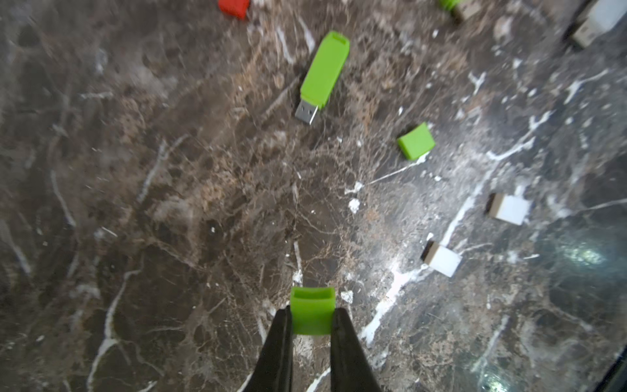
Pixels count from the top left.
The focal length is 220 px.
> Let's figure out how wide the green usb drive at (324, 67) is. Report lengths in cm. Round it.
Roughly 2cm.
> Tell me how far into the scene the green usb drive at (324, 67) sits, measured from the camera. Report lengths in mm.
Roughly 143mm.
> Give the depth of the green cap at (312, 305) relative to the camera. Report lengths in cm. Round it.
Roughly 9cm.
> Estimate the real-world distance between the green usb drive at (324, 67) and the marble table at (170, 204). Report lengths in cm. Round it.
Roughly 14cm.
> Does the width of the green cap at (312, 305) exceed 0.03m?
No.
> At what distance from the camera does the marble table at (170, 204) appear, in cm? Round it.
Roughly 16cm.
